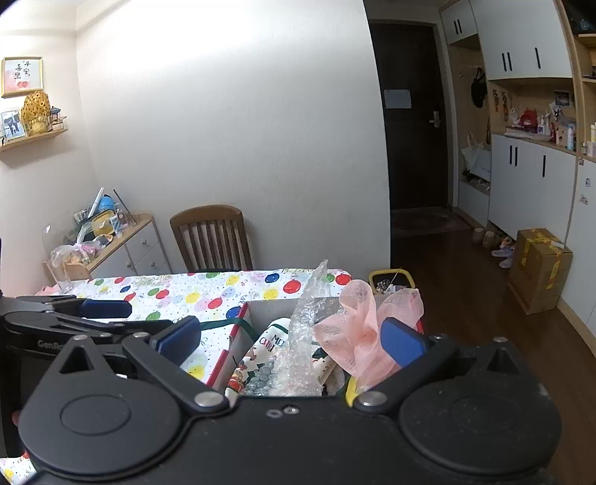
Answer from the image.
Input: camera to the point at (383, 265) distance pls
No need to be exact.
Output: It's 1.5 meters away.
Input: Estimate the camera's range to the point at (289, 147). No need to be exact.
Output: 1.2 meters, roughly.
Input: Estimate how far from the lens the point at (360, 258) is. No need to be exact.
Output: Looks like 1.5 meters.
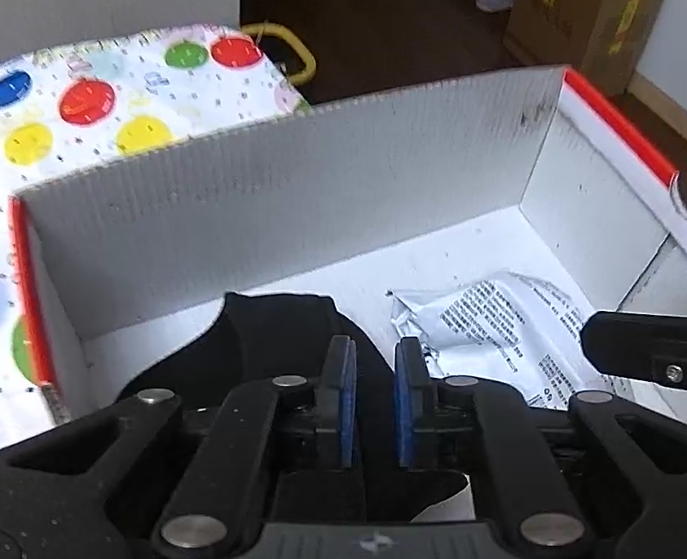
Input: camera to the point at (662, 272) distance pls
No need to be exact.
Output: It's 0.3 meters away.
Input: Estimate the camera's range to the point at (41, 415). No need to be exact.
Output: 0.3 meters, roughly.
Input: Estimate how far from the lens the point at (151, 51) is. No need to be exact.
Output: Looks like 0.4 meters.
